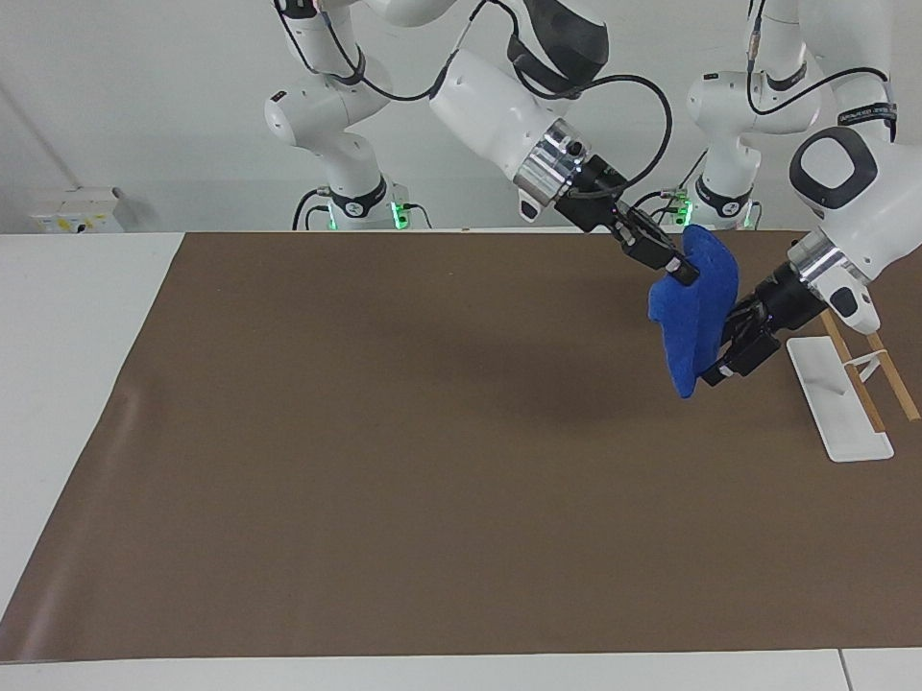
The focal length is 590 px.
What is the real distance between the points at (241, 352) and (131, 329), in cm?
21.9
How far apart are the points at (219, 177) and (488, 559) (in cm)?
160.4
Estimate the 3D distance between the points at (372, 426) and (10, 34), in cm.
147.4
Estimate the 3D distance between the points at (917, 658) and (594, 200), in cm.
74.4
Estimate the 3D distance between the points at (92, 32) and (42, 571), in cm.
134.1
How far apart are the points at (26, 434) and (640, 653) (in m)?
1.010
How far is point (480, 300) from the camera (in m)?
1.136
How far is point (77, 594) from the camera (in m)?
0.809
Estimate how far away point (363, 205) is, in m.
1.280
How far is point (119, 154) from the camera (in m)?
1.758
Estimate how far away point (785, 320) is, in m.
0.694
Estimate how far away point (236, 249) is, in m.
1.205
